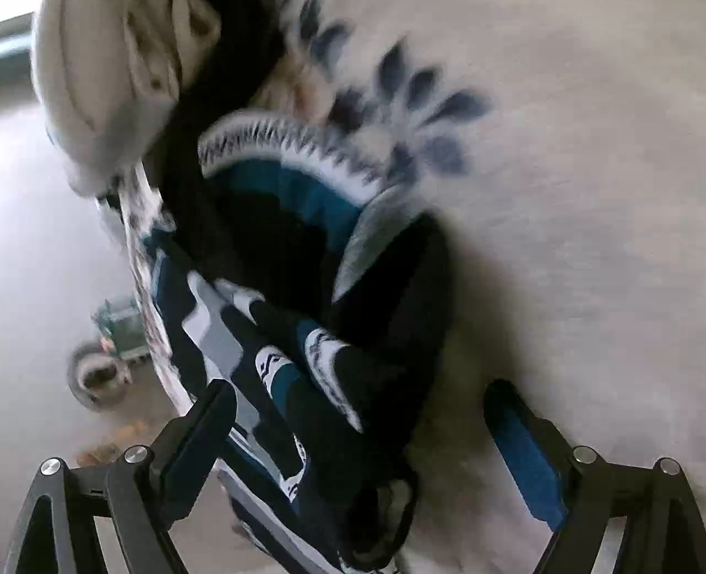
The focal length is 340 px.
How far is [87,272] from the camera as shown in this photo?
5.336 ft

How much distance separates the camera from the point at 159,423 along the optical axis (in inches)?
68.73

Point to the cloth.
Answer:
[610, 191]

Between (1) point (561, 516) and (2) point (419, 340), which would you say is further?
(2) point (419, 340)

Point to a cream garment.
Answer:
(108, 53)

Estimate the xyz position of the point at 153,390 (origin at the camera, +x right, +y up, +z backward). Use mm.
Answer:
(-1303, -672, -1862)

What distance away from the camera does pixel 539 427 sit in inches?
2.79

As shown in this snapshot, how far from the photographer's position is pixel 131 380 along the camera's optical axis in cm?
179.6

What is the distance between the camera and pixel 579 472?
0.173 ft

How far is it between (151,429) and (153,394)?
250 mm

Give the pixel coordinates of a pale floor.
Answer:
(4, 273)

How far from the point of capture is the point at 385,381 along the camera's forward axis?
0.327ft

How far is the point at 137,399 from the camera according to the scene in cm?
178.3

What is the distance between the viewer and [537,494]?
0.061 meters

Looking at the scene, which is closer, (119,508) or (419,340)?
(119,508)

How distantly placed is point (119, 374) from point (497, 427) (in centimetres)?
225.4

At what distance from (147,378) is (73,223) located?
110.2cm

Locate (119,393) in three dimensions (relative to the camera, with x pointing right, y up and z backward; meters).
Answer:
(-1.475, -0.662, -1.691)
